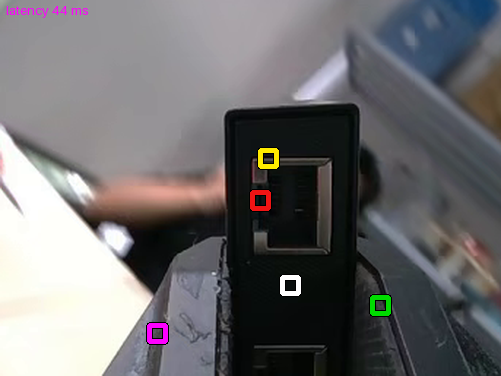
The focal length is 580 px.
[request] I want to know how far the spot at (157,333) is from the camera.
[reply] 70 millimetres
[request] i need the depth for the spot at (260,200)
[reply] 88 millimetres
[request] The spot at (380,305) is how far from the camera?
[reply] 75 millimetres
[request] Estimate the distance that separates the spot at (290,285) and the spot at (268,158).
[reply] 19 millimetres
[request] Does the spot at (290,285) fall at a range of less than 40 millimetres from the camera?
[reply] no
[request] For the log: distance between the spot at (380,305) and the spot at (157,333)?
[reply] 29 millimetres
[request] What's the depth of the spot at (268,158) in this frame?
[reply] 88 millimetres
